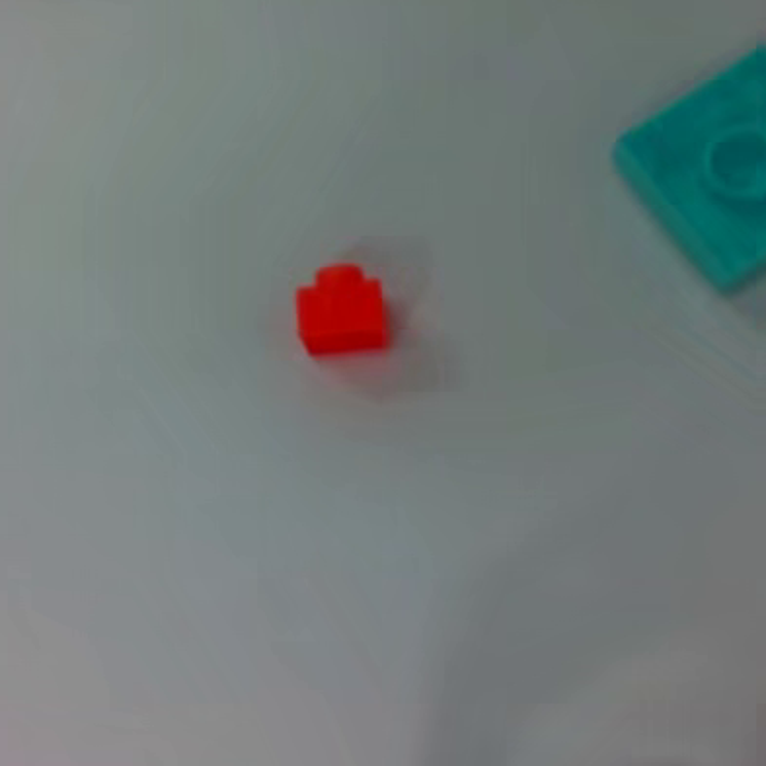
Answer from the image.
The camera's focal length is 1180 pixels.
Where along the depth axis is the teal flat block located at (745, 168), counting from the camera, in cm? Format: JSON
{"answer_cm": 21.5}

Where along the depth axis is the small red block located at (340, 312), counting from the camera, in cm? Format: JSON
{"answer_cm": 21.5}

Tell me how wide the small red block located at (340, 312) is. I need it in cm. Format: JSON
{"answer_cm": 1.7}

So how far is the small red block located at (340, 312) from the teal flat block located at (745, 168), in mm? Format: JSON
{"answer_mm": 78}

